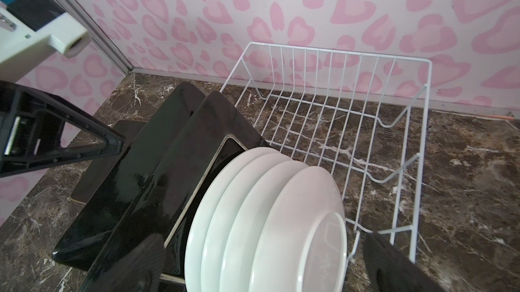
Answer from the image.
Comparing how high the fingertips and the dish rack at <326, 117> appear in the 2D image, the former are lower.
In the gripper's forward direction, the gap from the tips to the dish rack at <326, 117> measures 34.7 cm.
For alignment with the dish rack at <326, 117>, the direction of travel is right.
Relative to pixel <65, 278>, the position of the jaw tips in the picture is higher.
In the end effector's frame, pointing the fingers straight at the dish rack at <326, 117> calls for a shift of 13.6 cm to the right and 9.2 cm down.
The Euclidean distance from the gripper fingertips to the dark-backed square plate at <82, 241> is 19.8 cm.
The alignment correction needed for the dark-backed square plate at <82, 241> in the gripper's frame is 16.8 cm to the left and 8.5 cm down.
